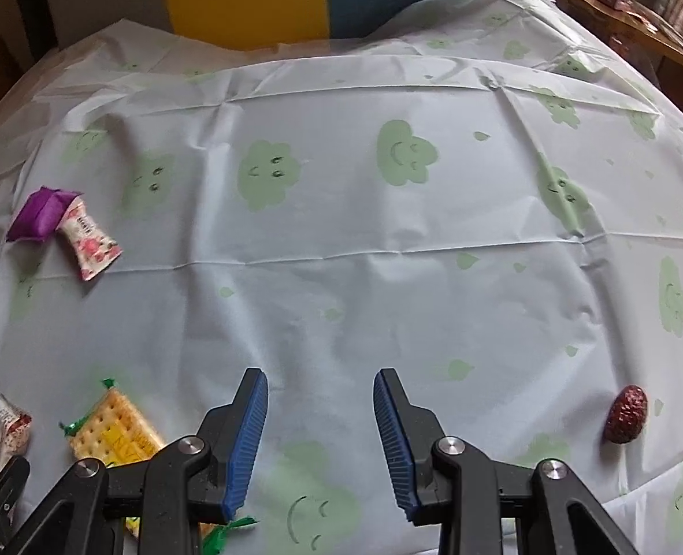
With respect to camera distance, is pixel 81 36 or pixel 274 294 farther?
pixel 81 36

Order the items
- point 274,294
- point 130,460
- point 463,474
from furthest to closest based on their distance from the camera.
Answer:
point 274,294 → point 130,460 → point 463,474

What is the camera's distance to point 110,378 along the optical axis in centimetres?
16.8

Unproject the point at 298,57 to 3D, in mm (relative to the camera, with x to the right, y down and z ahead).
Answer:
(-82, -455, 627)

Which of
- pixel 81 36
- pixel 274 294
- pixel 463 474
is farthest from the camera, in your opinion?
pixel 81 36

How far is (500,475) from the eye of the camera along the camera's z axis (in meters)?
0.07

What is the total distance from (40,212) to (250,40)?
0.69 metres

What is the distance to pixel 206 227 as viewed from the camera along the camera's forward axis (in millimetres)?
211

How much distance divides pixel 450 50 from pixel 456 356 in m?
0.56

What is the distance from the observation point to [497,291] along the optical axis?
18.7 centimetres

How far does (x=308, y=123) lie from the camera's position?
0.836 ft

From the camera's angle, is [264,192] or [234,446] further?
[264,192]

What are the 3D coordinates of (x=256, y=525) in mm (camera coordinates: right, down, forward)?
(-38, 116, 132)

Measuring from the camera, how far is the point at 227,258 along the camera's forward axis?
0.20 m

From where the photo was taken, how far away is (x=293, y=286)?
19.3cm

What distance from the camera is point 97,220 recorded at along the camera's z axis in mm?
221

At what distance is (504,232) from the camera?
204 mm

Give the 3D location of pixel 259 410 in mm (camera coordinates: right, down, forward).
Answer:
(-25, 41, 101)

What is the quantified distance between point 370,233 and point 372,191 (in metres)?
0.03

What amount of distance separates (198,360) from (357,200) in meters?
0.13

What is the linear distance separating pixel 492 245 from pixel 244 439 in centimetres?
17.7

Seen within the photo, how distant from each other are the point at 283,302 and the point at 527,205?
0.17 m

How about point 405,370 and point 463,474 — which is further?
point 405,370
